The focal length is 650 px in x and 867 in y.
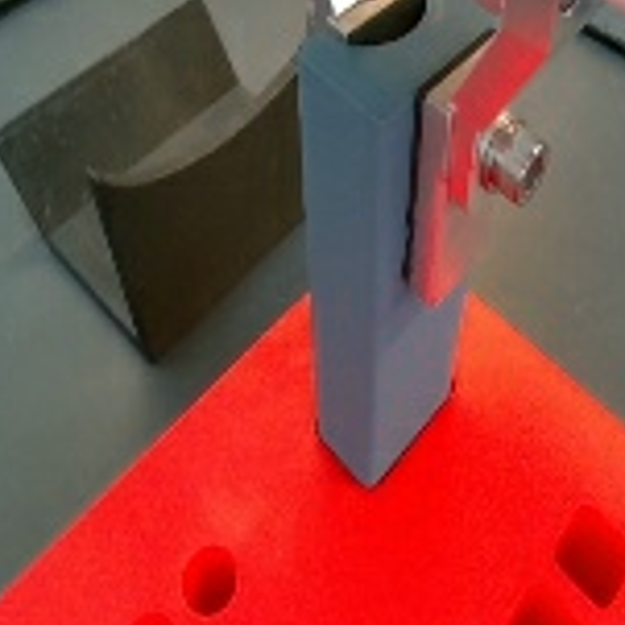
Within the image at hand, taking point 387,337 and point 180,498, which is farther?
point 180,498

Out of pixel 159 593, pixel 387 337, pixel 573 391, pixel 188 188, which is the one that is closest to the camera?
pixel 387 337

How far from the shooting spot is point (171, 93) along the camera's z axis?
0.33m

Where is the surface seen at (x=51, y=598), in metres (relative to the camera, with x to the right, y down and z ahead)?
(-0.069, 0.057, 0.176)

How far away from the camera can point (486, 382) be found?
0.660 feet

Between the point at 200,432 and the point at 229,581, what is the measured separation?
0.04 m

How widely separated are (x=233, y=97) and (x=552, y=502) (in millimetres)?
238

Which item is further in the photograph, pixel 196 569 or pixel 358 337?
pixel 196 569

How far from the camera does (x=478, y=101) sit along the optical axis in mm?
109

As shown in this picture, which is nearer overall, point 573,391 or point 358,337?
point 358,337

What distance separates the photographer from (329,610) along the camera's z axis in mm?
169

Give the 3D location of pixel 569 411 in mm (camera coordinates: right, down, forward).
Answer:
(80, 23, 194)

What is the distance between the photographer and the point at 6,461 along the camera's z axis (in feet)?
0.84

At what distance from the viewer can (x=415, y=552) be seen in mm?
175

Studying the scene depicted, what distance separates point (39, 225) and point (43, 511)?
10.6cm

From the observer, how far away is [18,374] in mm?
276

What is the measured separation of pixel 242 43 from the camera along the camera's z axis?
387mm

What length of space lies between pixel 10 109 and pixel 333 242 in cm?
28.7

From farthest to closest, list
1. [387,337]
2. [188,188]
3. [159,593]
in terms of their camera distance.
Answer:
[188,188] > [159,593] > [387,337]

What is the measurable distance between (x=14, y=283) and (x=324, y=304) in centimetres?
19.8

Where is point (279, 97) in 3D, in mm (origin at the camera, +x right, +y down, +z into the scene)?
(-13, -65, 267)

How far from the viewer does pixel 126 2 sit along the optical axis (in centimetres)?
41.5

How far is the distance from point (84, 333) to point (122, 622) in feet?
0.44
